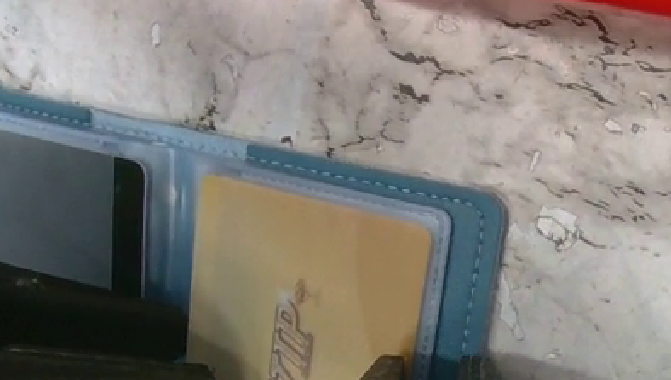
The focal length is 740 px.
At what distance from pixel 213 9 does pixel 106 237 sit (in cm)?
5.9

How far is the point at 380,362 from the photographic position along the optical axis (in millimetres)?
138

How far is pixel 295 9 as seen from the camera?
0.523ft

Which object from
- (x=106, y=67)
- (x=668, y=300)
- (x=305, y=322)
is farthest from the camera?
(x=106, y=67)

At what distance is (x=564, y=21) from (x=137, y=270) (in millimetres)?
112

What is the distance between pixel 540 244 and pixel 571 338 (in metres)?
0.020

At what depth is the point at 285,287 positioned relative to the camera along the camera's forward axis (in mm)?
165

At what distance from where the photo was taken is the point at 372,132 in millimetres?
154

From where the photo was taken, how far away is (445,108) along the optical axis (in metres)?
0.145

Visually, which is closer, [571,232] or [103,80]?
[571,232]

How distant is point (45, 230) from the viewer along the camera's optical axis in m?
0.194

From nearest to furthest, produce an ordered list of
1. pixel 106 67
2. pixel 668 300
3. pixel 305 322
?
1. pixel 668 300
2. pixel 305 322
3. pixel 106 67

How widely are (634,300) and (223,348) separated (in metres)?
0.093

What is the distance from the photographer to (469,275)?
0.145 metres

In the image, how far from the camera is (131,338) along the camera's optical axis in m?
0.170

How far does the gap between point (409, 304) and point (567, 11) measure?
2.54 inches

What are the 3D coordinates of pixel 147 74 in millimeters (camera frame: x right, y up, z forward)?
(-41, 25, 181)

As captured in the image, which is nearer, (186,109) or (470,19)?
(470,19)

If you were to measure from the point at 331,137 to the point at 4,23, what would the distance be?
92 mm

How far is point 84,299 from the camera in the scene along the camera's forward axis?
16.3 centimetres

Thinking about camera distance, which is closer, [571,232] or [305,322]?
[571,232]

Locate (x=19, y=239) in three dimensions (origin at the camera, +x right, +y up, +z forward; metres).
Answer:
(-0.077, -0.013, 0.198)

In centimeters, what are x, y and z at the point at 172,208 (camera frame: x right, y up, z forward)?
(-3.6, -0.5, 17.7)
